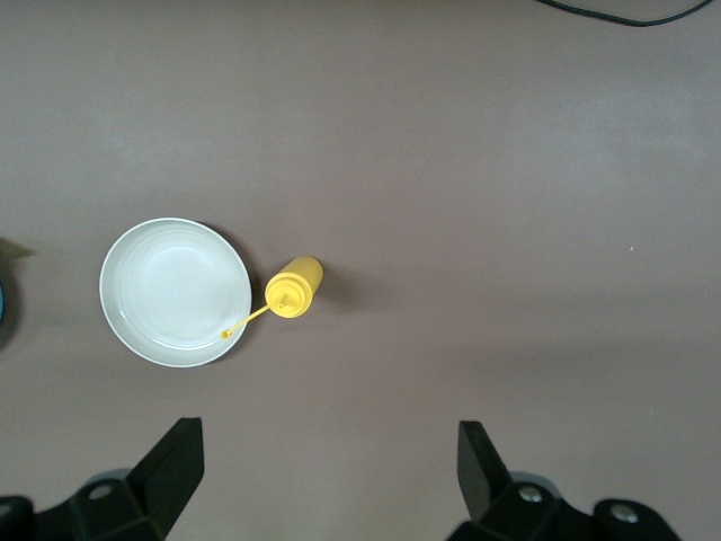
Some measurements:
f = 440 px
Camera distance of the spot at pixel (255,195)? I'd estimate 57 centimetres.
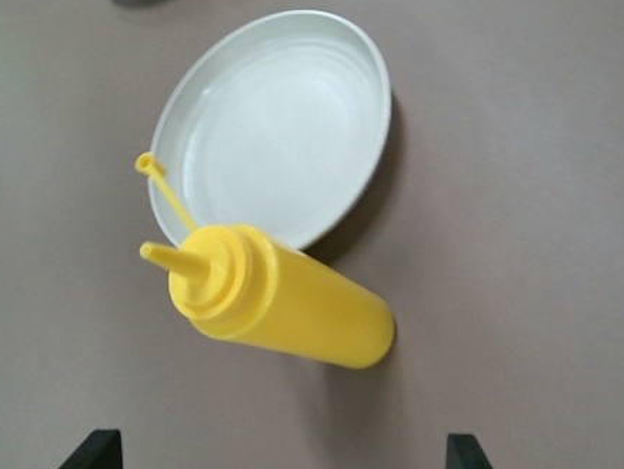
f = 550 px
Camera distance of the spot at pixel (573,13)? I'd estimate 34 centimetres.
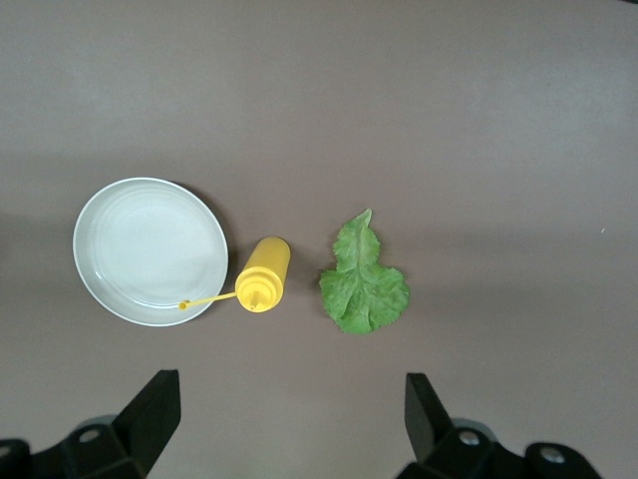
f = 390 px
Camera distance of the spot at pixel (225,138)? I'd estimate 49 centimetres.
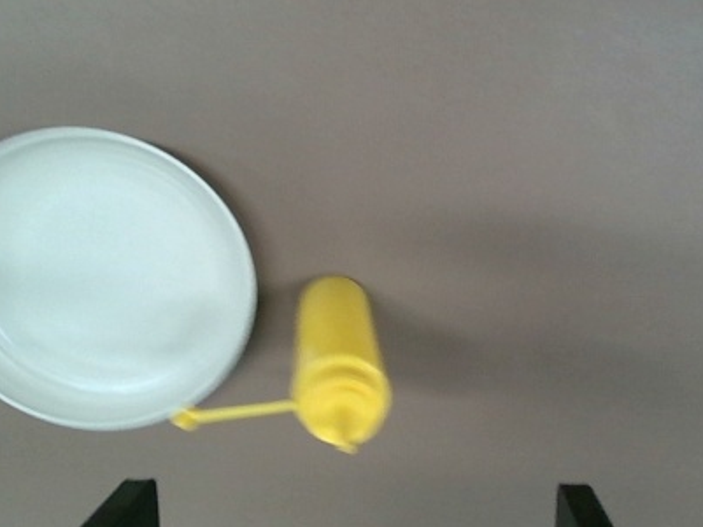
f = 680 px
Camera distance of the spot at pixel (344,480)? I'd estimate 52 centimetres.
